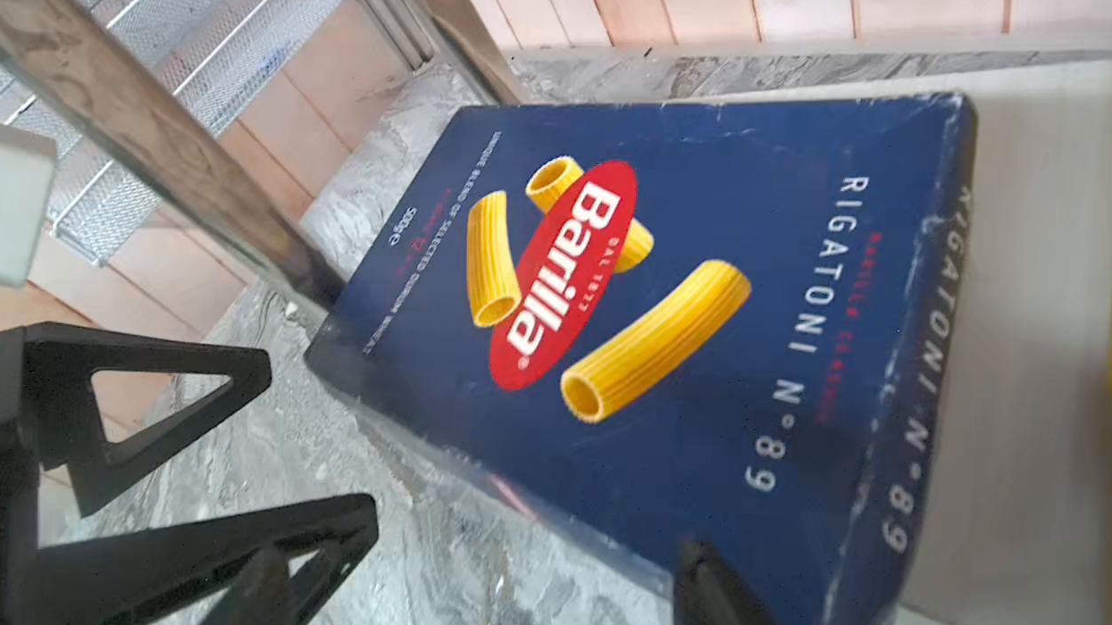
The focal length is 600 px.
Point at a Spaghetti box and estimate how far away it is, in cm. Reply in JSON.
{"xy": [647, 305], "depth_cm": 18.0}
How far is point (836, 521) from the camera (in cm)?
12.4
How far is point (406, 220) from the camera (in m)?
0.267
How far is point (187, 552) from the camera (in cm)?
12.6
